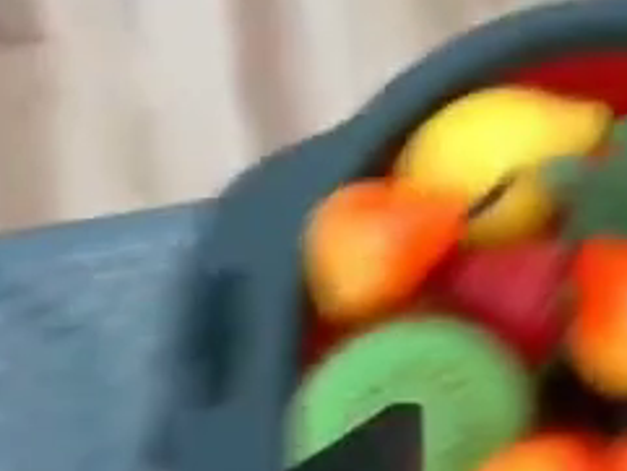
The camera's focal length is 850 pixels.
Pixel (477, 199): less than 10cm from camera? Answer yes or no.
No.
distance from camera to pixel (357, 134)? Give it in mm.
Maybe 217mm.
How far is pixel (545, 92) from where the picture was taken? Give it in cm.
Close to 22.4cm.
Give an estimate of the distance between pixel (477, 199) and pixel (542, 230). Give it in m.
I'd say 0.018m.
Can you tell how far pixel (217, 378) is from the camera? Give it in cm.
Approximately 20.3cm.
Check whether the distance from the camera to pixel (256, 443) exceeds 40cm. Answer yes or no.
No.
